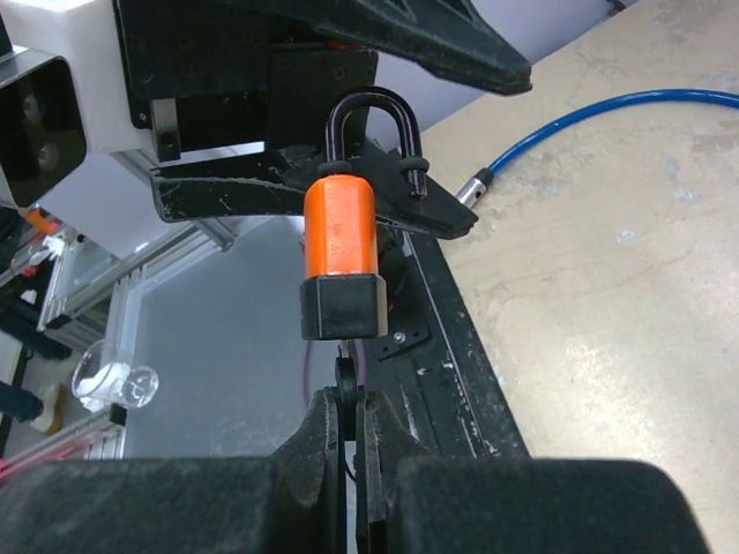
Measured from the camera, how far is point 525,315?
0.532 m

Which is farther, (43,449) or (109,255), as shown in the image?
(109,255)

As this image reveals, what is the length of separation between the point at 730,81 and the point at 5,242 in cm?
176.1

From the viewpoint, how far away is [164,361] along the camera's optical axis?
790 millimetres

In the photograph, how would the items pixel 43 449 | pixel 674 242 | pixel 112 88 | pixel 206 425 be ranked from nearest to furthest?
pixel 112 88 → pixel 674 242 → pixel 206 425 → pixel 43 449

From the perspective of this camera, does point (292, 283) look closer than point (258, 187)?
No

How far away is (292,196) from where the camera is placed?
20.0cm

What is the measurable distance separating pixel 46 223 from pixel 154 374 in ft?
3.046

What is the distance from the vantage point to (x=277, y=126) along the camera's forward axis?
209 mm

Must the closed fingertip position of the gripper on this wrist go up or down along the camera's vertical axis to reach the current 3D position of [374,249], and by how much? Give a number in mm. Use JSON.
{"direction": "up", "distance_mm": 35}

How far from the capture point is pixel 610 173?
0.572 metres

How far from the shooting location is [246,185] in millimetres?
196

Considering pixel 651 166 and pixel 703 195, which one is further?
pixel 651 166

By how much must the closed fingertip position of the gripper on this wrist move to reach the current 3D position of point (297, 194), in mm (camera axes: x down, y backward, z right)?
(-61, -51, -24)

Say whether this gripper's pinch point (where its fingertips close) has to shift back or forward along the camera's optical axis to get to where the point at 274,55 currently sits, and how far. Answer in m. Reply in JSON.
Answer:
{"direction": "forward", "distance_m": 0.039}

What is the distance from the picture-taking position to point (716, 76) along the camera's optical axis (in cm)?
56.9

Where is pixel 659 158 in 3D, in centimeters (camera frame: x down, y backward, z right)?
(-12.9, -55.0, 31.6)

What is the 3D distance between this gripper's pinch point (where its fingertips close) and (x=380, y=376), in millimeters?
438

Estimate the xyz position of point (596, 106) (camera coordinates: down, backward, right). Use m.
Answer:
(-0.211, -0.625, 0.281)

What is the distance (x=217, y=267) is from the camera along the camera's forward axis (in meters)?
0.855

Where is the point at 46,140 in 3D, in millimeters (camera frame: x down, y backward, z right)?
(-47, -168, -110)

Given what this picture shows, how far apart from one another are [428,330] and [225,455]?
303 millimetres

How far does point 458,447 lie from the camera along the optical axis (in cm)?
48.9

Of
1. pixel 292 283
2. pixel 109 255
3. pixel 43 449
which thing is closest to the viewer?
pixel 292 283

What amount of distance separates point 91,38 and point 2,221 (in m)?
1.653

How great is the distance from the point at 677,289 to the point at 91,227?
1.048m

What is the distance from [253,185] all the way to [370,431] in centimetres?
12.8
